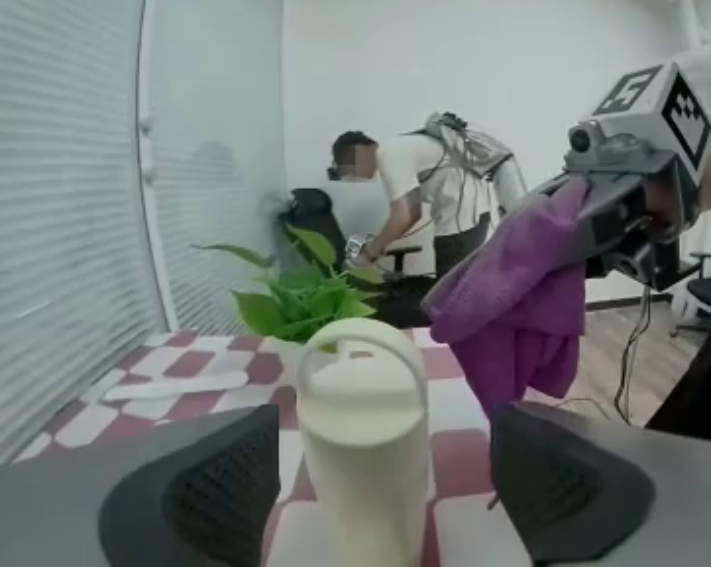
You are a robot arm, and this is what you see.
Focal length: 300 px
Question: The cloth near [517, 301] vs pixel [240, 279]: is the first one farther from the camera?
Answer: No

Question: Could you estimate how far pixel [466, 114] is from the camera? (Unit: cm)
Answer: 148.0

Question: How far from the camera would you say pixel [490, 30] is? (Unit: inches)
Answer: 50.7

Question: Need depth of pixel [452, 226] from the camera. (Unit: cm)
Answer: 123.5

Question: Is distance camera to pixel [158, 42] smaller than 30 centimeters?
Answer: No

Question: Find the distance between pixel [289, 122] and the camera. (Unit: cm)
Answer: 152.2

